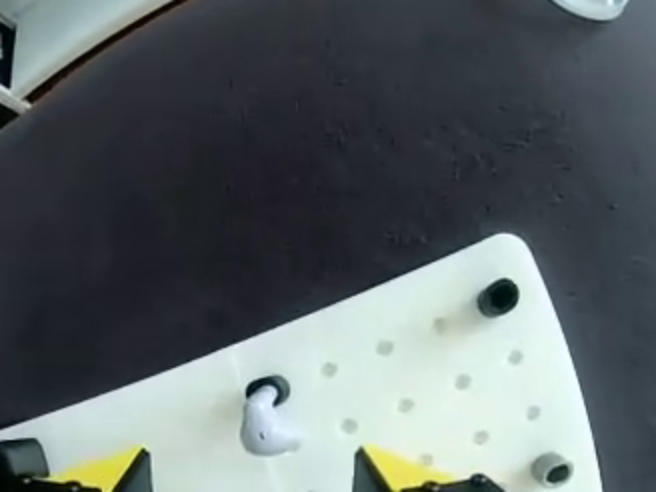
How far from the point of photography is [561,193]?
0.148 m

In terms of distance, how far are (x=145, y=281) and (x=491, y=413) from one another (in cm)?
14.3

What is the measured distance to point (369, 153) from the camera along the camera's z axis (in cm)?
16.3

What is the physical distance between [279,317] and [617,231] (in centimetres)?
13.9

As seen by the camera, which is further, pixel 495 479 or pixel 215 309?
pixel 215 309

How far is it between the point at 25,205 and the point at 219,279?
0.132 m

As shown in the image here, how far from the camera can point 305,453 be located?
13.1cm

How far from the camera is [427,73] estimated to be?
6.67 inches

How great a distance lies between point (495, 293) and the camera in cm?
13.1

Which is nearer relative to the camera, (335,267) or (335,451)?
(335,451)

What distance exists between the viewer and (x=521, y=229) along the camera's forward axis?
5.78 inches

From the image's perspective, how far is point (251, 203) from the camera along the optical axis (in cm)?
16.5

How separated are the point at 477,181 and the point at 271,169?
8.1cm

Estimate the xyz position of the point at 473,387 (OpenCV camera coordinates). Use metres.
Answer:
(0.049, 0.045, 0.129)

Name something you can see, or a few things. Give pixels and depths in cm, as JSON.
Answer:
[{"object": "white earbud", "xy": [265, 421], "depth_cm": 10.7}]

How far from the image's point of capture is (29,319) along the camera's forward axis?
0.560 ft

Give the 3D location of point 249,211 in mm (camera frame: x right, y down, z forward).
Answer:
(-31, -14, 165)

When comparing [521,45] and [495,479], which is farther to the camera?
[521,45]
